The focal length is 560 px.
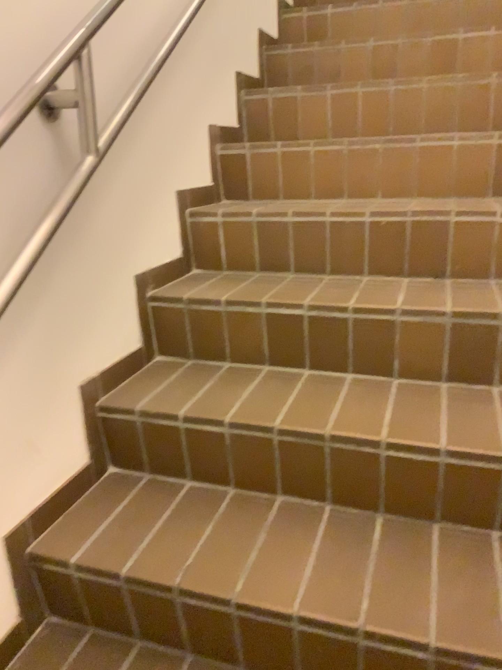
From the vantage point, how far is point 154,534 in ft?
3.59

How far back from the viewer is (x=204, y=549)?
1.04 m

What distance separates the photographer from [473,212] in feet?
4.73

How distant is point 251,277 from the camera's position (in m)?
1.55

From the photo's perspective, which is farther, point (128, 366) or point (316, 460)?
point (128, 366)

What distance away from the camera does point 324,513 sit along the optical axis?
1.13m

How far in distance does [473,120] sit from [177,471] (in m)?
1.39

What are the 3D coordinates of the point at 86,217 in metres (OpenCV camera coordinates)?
(-0.35, -0.24, 1.20)

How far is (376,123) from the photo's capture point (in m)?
1.90

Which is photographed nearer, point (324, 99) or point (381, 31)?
point (324, 99)

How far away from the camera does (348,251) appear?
154 centimetres

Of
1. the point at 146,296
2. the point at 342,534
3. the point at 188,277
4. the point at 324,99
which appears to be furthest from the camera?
the point at 324,99

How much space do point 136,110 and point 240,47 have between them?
2.88 ft

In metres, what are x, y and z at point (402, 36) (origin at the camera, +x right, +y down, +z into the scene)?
(0.60, -1.14, 2.20)

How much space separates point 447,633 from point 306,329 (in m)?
0.71

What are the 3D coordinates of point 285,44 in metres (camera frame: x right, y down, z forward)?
(0.15, -1.19, 2.37)

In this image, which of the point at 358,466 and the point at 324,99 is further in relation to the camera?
the point at 324,99

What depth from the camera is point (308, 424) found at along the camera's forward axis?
1.13 meters

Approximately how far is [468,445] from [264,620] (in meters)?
0.48

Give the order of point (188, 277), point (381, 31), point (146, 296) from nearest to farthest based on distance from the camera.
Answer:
point (146, 296) < point (188, 277) < point (381, 31)

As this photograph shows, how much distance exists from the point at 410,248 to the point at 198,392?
687 mm

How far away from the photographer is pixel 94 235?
4.03ft

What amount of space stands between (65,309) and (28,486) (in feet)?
1.16
